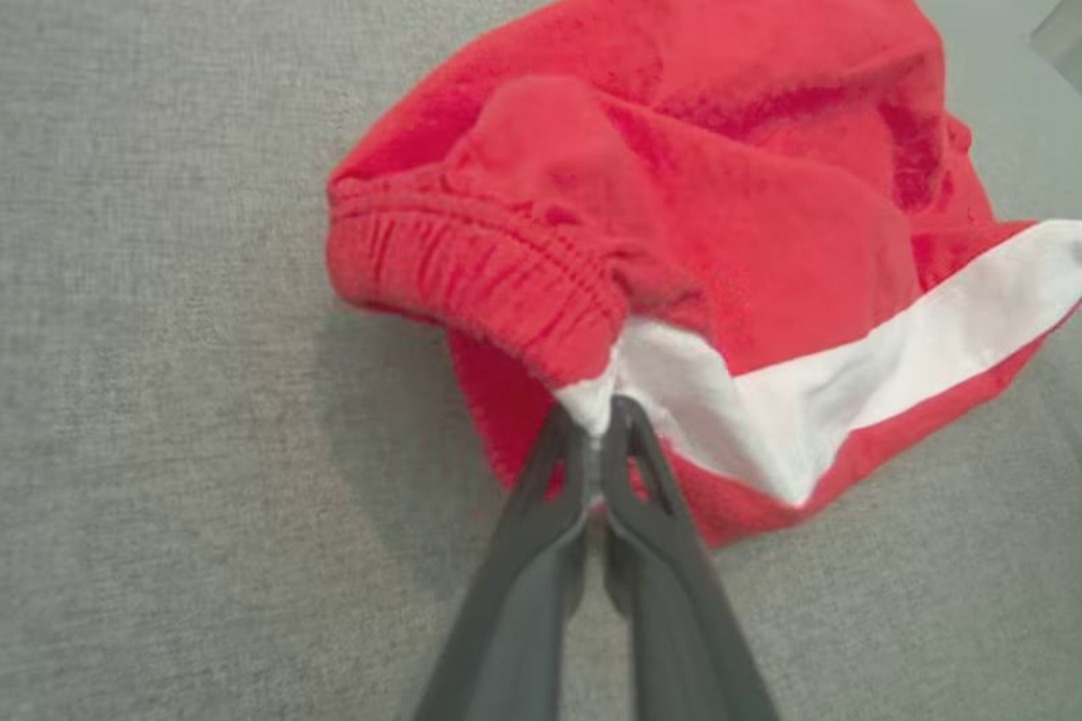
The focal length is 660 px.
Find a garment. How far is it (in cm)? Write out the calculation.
Location: (832, 302)
Endpoints: (511, 24), (902, 449)
Span in the image = sqrt((902 - 511)**2 + (449 - 24)**2) = 577 px
Physical span ~ 17.0 cm
Depth = focal length * physical span / span in the image = 660 * 17.0 / 577 = 19.4 cm
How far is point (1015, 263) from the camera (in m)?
0.241
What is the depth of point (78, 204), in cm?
15.2
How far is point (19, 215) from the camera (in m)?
0.146
